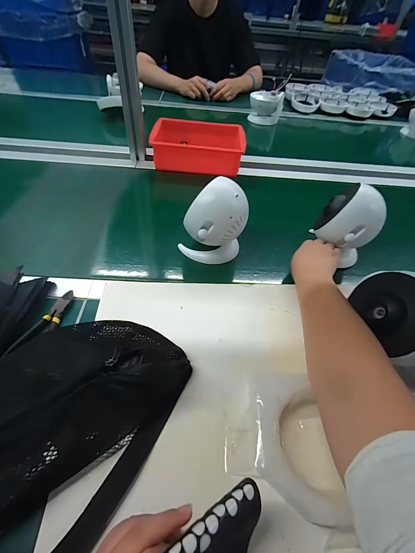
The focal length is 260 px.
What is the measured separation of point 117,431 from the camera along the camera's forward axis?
0.276 meters

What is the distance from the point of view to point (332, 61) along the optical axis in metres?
1.564

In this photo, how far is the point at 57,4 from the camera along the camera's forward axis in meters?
1.672

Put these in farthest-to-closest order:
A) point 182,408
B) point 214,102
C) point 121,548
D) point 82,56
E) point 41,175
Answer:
point 82,56 > point 214,102 > point 41,175 > point 182,408 > point 121,548

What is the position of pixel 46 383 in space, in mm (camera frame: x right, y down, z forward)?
(-168, 112, 267)

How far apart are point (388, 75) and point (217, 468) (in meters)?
1.772

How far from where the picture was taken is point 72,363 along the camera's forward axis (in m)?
0.282

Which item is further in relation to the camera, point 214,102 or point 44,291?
point 214,102

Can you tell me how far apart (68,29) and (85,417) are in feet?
8.142

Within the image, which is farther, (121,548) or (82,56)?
(82,56)

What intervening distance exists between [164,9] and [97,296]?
1.419m

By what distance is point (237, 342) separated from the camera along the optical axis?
0.375 metres

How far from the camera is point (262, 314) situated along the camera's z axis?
1.368ft

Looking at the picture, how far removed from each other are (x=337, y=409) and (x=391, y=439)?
5.1cm

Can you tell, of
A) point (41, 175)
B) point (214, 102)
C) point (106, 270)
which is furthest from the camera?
point (214, 102)

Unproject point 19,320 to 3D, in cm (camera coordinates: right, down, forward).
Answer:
(-26.0, 6.2, 35.6)

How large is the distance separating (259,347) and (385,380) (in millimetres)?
162

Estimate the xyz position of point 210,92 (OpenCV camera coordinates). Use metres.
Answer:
(0.013, -0.758, 1.096)

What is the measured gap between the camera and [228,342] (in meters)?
0.374

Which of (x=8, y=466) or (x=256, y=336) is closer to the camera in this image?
(x=8, y=466)

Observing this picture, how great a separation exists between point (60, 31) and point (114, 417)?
249.4 centimetres

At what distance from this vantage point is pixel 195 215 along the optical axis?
421 mm

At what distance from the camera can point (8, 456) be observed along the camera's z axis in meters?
0.232
